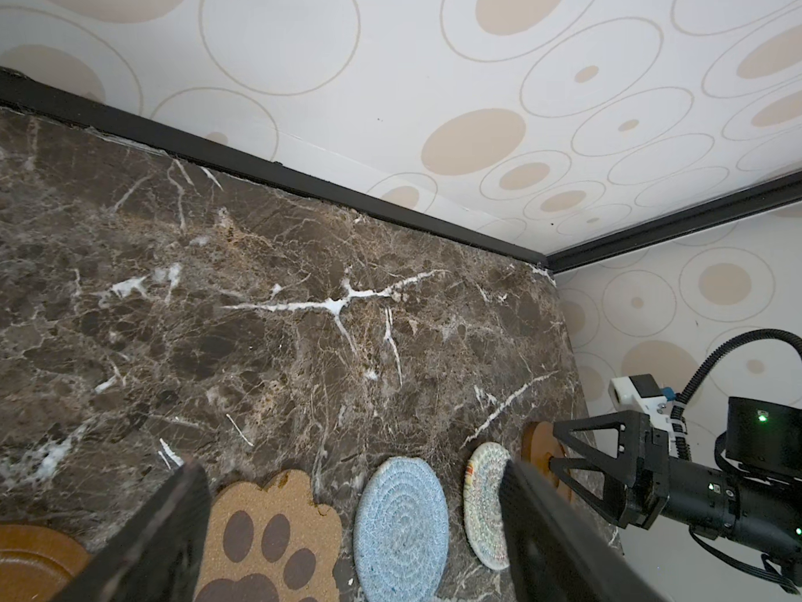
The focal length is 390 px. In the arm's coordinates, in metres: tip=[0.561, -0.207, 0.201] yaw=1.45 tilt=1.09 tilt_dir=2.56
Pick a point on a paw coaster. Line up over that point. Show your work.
Paw coaster: pixel (273, 540)
Spot straight below the gripper: (138, 478)
Gap right in the picture ≈ 0.085 m
Gap up in the picture ≈ -0.034 m
Picture right, in the arm's axes = (cos(yaw), sin(yaw)) = (cos(1.45), sin(1.45)) = (0.121, 0.993)
Picture up, in the arm's axes = (-sin(yaw), cos(yaw)) = (-0.993, 0.121)
Move = gap right × picture right + gap up × picture up = 0.085 × (0.121, 0.993) + (-0.034) × (-0.993, 0.121) = (0.044, 0.080) m
New position = tip + move = (0.561, -0.207) + (0.044, 0.080) = (0.605, -0.127) m
Distance to move = √(0.044² + 0.080²) = 0.091 m
Lined up before the move (within 0.02 m)? 0.091 ≥ 0.02, so no
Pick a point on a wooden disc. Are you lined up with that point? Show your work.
Wooden disc: pixel (5, 566)
Spot straight below the gripper: (138, 478)
Gap right in the picture ≈ -0.049 m
Gap up in the picture ≈ -0.031 m
Picture right, in the arm's axes = (cos(yaw), sin(yaw)) = (cos(1.45), sin(1.45)) = (0.121, 0.993)
Picture up, in the arm's axes = (-sin(yaw), cos(yaw)) = (-0.993, 0.121)
Move = gap right × picture right + gap up × picture up = -0.049 × (0.121, 0.993) + (-0.031) × (-0.993, 0.121) = (0.025, -0.052) m
New position = tip + move = (0.561, -0.207) + (0.025, -0.052) = (0.586, -0.259) m
Distance to move = √(0.025² + (-0.052)²) = 0.058 m
Lined up (within 0.02 m)? 0.058 ≥ 0.02, so no
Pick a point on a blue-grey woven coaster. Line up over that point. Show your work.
Blue-grey woven coaster: pixel (401, 535)
Spot straight below the gripper: (138, 478)
Gap right in the picture ≈ 0.203 m
Gap up in the picture ≈ -0.042 m
Picture right, in the arm's axes = (cos(yaw), sin(yaw)) = (cos(1.45), sin(1.45)) = (0.121, 0.993)
Picture up, in the arm's axes = (-sin(yaw), cos(yaw)) = (-0.993, 0.121)
Move = gap right × picture right + gap up × picture up = 0.203 × (0.121, 0.993) + (-0.042) × (-0.993, 0.121) = (0.066, 0.196) m
New position = tip + move = (0.561, -0.207) + (0.066, 0.196) = (0.627, -0.011) m
Distance to move = √(0.066² + 0.196²) = 0.207 m
Lined up before the move (within 0.02 m)? 0.207 ≥ 0.02, so no
